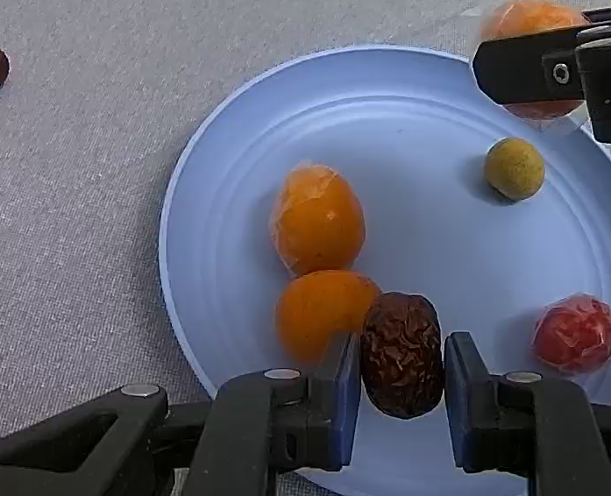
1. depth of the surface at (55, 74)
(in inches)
Around 11.0 inches.
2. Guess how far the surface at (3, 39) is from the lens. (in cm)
Depth: 28.4 centimeters.
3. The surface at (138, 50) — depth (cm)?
Roughly 29.1 centimeters.
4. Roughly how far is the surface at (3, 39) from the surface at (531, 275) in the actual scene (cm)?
Approximately 26.8 centimeters.
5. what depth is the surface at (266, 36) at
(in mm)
Roughly 304 millimeters from the viewpoint.
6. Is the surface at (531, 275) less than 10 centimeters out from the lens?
no
